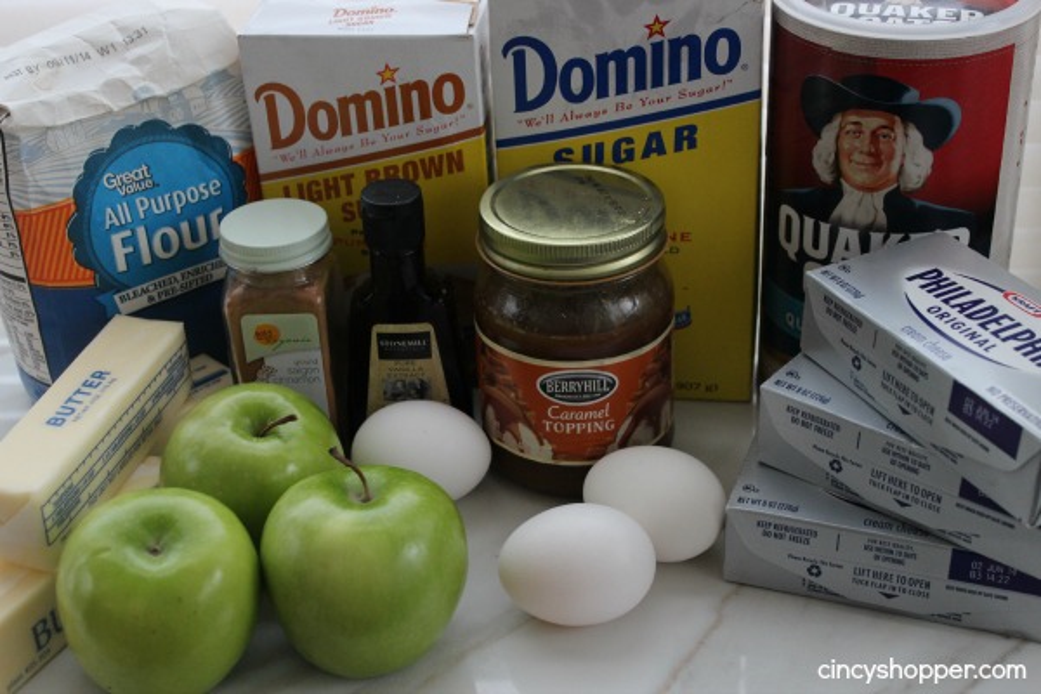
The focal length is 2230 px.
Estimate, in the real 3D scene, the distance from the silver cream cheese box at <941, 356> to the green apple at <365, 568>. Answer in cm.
Looks like 21cm.

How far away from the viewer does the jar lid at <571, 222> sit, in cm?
Roughly 85cm.

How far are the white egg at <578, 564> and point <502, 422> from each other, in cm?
10cm or so.

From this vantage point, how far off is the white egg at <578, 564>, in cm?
Estimated at 80cm.

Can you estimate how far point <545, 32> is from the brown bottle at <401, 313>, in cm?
That's roughly 13cm.

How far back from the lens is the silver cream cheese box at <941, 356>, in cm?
It's roughly 78cm from the lens.

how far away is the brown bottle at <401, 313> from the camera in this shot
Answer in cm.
89cm, roughly.

